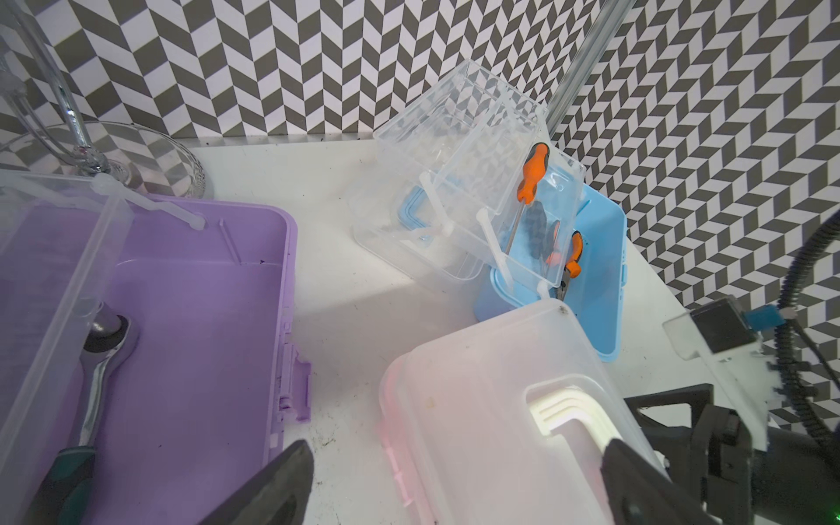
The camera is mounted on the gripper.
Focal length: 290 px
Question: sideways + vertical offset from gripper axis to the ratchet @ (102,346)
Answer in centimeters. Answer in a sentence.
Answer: Aligning the claw with the ratchet @ (102,346) in gripper coordinates takes 25.0 cm left and 5.5 cm down.

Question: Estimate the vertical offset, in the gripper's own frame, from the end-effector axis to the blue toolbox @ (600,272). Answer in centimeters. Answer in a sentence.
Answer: For the arm to point straight at the blue toolbox @ (600,272), its up/down shift in the gripper's own frame is 10.1 cm down.

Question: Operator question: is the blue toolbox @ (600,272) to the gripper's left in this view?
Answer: No.

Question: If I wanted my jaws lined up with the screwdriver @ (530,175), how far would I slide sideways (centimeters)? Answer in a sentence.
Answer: The side offset from the fingertips to the screwdriver @ (530,175) works out to 11.5 cm right.

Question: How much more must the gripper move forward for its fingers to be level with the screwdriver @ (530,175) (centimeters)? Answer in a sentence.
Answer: The along-axis distance from the fingertips to the screwdriver @ (530,175) works out to 31.2 cm.

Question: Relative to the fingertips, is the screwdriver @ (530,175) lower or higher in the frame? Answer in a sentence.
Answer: In the frame, the screwdriver @ (530,175) appears higher than the fingertips.

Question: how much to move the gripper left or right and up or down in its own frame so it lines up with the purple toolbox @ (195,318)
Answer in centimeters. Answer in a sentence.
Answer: In the gripper's own frame, pointing the fingers straight at the purple toolbox @ (195,318) calls for a shift of 21.2 cm left and 6.1 cm down.

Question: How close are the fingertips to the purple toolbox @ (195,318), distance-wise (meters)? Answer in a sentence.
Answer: The gap between the jaw tips and the purple toolbox @ (195,318) is about 0.268 m.

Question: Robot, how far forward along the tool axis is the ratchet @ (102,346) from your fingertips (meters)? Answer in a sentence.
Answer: Along where the gripper points, the separation between its tips and the ratchet @ (102,346) is 0.110 m.

